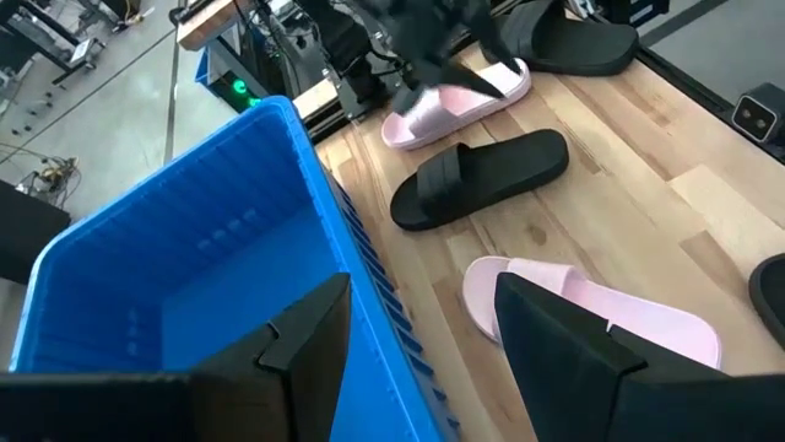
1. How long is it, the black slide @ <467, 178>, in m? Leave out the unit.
0.254
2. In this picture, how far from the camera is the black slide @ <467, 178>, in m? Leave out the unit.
0.553
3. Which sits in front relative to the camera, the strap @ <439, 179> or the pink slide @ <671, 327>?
pink slide
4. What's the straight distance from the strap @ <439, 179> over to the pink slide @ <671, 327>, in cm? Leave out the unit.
30.6
